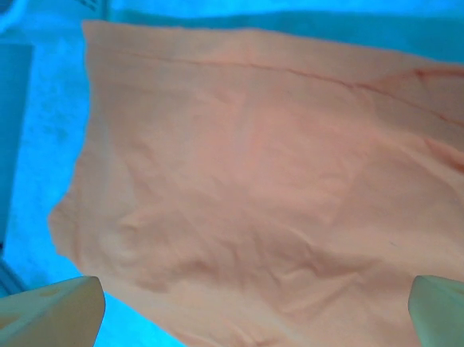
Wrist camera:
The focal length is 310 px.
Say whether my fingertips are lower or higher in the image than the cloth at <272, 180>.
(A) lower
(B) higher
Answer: A
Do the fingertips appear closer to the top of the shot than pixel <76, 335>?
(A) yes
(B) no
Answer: A
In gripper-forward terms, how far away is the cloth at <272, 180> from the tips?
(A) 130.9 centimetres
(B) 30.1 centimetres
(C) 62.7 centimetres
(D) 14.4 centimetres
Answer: D
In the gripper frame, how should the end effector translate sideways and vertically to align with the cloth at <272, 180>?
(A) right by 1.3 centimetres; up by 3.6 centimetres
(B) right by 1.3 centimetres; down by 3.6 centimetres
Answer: B
